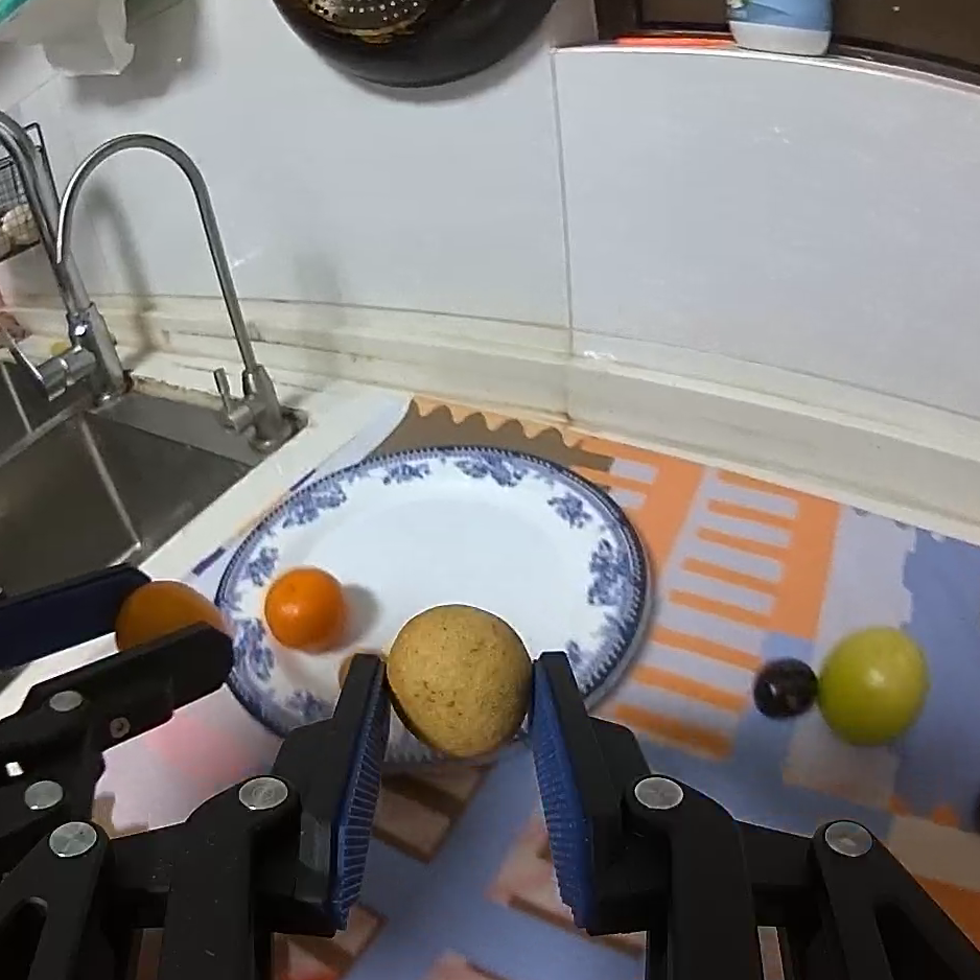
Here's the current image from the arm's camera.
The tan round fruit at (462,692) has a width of 0.025 meters.
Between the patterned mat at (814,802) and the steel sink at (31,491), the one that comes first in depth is the patterned mat.
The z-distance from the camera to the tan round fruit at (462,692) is 0.103 meters.
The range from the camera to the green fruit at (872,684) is 0.204 meters.
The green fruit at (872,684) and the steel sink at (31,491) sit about 0.640 meters from each other.
